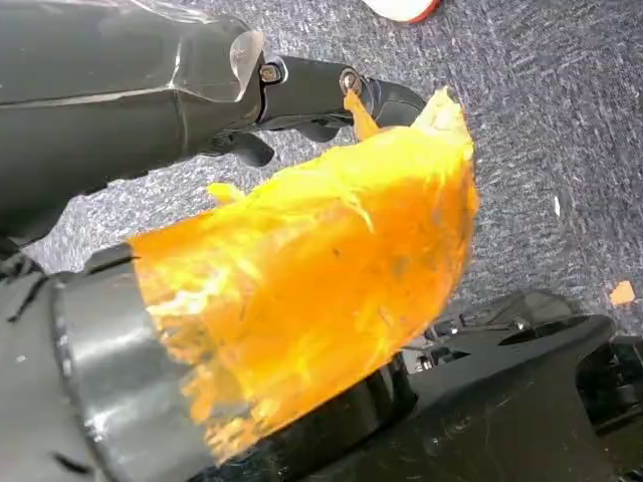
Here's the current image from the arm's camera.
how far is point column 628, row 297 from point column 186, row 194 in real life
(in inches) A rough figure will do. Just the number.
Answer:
30
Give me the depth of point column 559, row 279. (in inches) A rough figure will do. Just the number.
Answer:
22
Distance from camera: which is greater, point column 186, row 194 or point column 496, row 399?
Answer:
point column 186, row 194
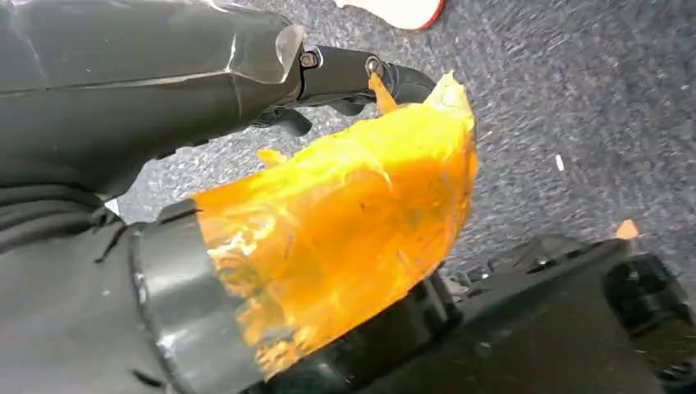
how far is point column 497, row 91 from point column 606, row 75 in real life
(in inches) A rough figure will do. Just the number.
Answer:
6
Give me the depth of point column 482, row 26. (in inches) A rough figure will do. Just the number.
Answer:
24
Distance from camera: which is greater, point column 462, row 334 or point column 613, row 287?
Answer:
point column 613, row 287
